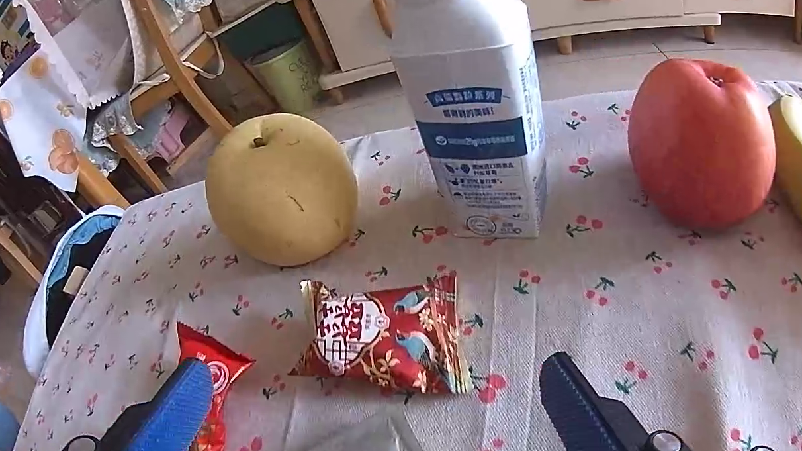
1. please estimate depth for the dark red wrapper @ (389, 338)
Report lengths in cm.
15.5 centimetres
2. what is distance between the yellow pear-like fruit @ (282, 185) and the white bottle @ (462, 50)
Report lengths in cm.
10.3 centimetres
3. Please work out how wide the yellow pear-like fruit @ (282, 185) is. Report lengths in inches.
3.1 inches
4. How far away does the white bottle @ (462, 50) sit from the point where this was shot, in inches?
4.7 inches
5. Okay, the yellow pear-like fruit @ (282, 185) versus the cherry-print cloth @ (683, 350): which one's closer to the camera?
The cherry-print cloth
